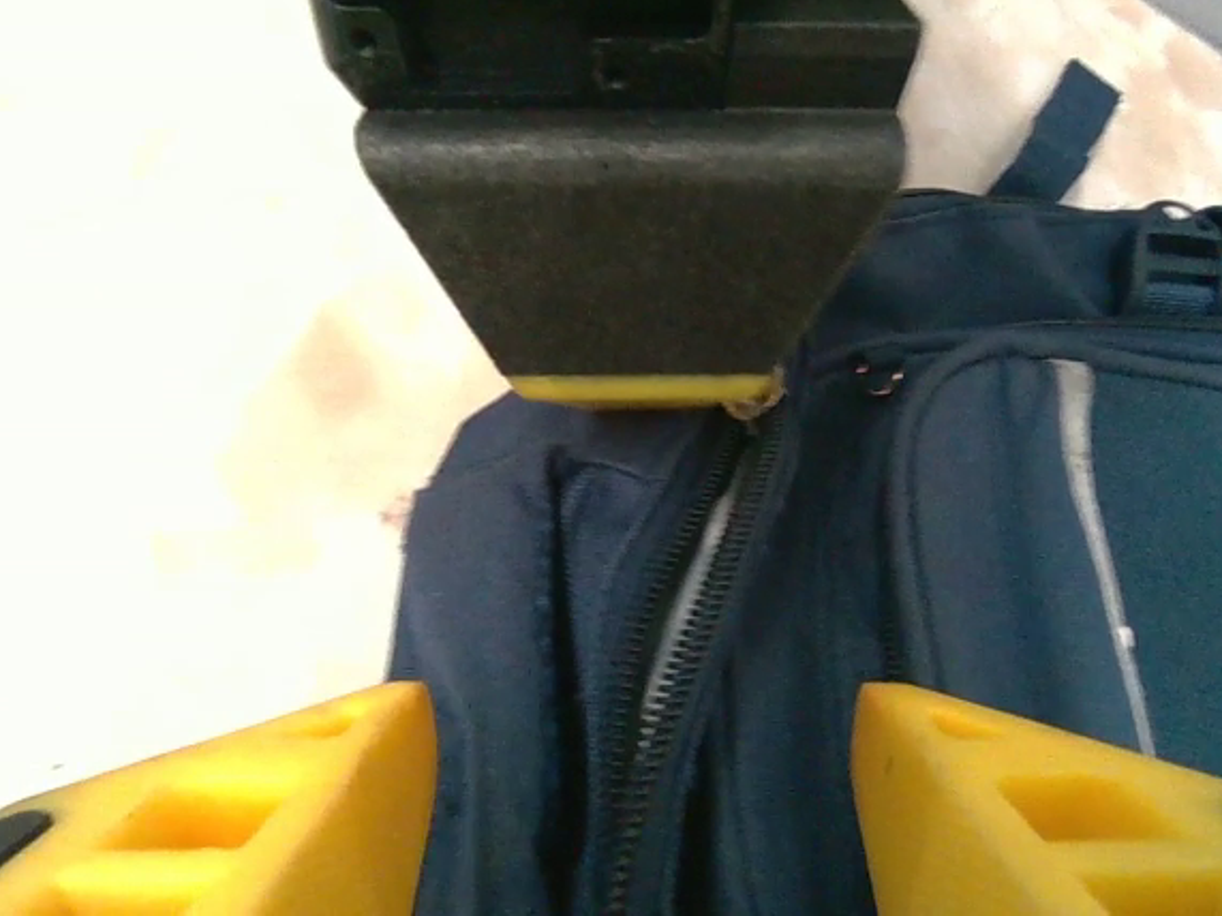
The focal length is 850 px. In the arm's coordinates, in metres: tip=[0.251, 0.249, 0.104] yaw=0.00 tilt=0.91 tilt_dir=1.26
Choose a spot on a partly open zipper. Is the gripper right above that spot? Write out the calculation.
Partly open zipper: pixel (696, 574)
Spot straight below the gripper: (559, 739)
Gap right in the image ~ 0.019 m
Gap up in the image ~ 0.024 m
Image right, in the arm's axes = (cos(yaw), sin(yaw)) = (cos(0.00), sin(0.00)) = (1.000, 0.000)
Image up, in the arm's axes = (-sin(yaw), cos(yaw)) = (0.000, 1.000)
Move = gap right * image right + gap up * image up = 0.019 * (1.000, 0.000) + 0.024 * (0.000, 1.000) = (0.019, 0.024) m
Goal = tip + move = (0.251, 0.249) + (0.019, 0.024) = (0.270, 0.273) m
Distance to move = sqrt(0.019**2 + 0.024**2) = 0.031 m
Lined up (within 0.02 m)? 0.031 >= 0.02, so no
